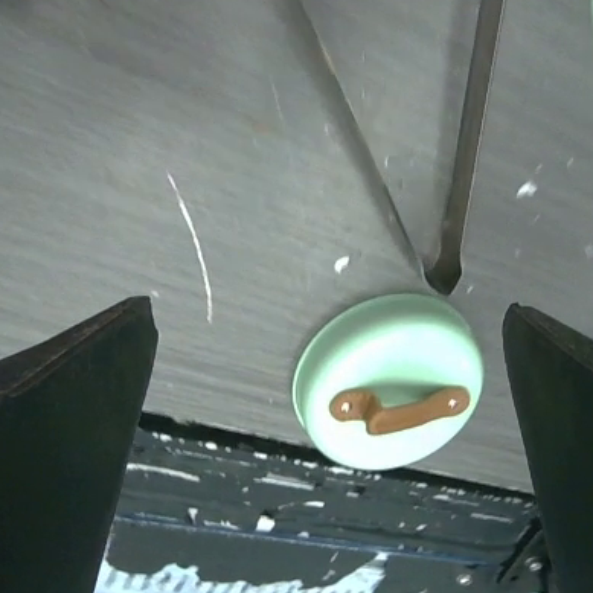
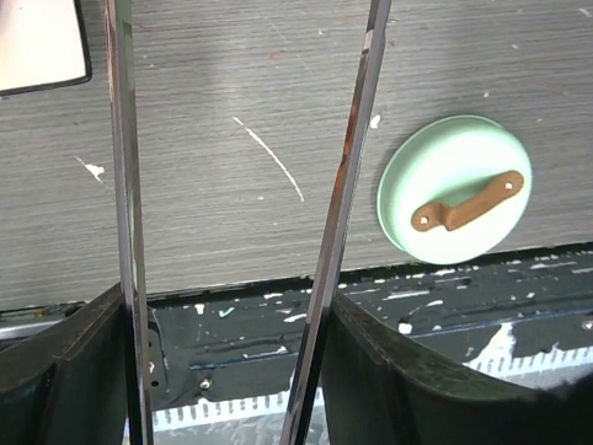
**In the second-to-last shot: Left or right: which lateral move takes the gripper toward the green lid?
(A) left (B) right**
B

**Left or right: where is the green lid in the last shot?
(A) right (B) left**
A

